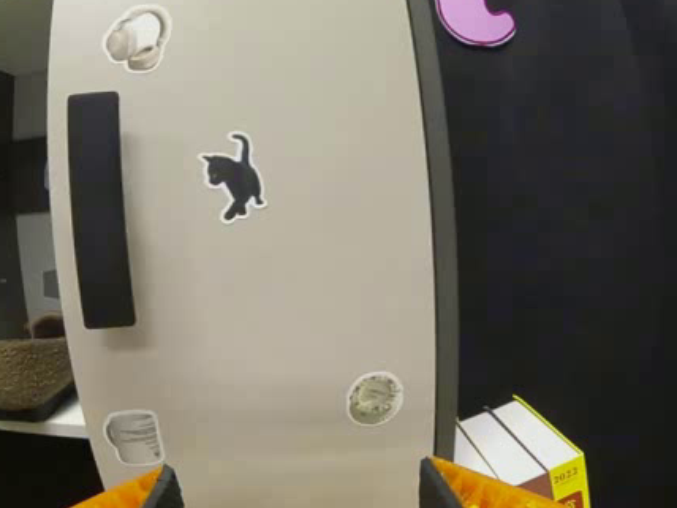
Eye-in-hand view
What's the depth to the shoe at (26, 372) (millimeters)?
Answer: 364 millimeters
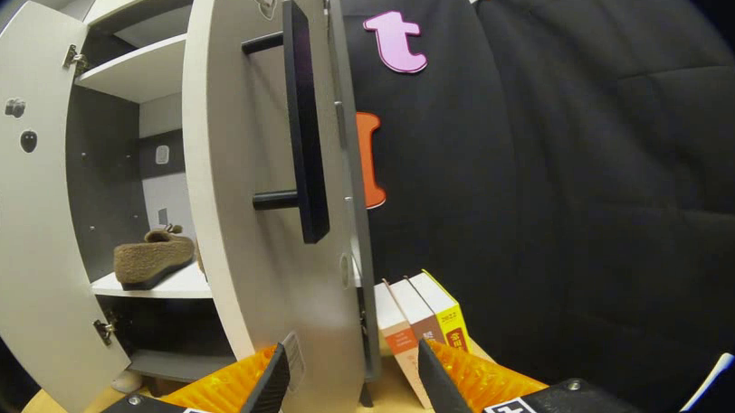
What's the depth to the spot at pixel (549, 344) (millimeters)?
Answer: 778 millimeters
